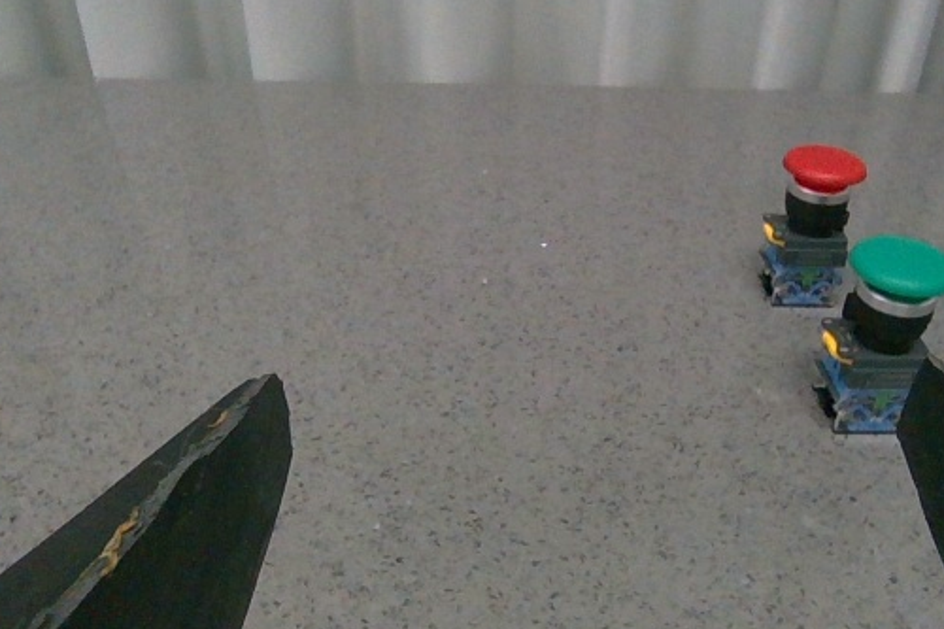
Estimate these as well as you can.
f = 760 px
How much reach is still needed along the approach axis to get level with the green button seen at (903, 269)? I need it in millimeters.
157 millimeters or so.
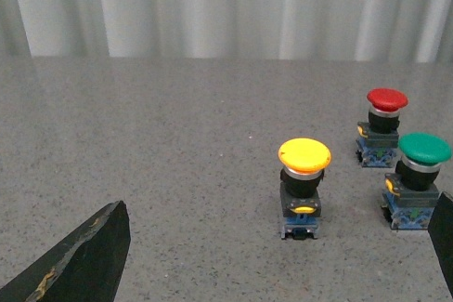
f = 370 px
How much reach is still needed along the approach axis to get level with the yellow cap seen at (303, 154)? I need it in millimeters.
153 millimeters or so.
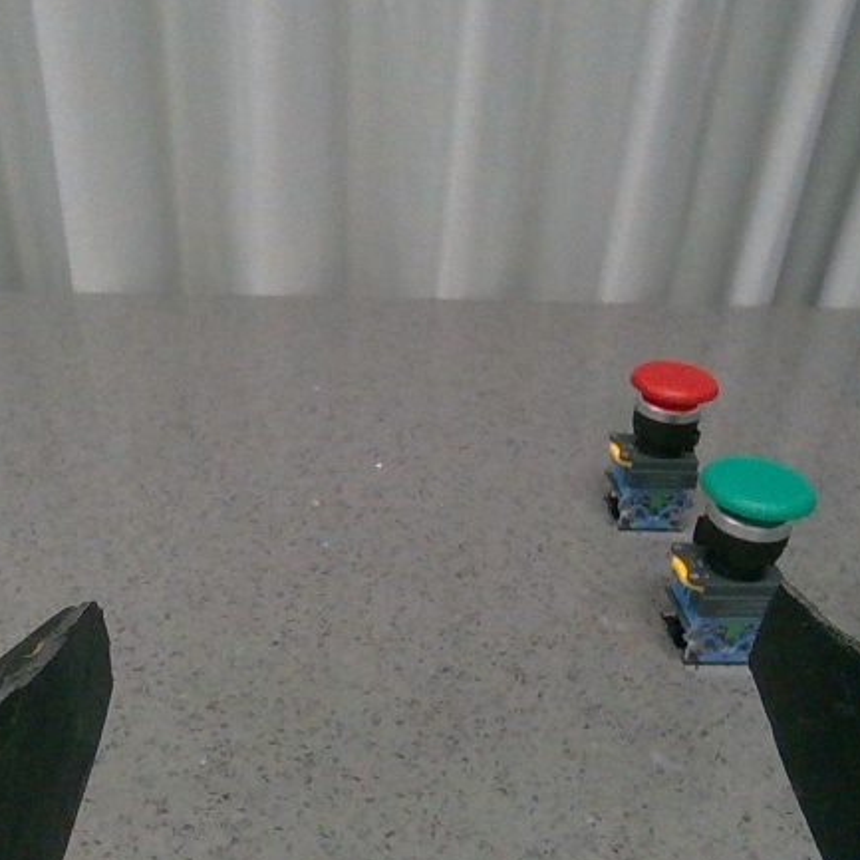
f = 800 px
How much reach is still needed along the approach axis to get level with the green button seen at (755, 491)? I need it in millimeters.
157 millimeters or so.
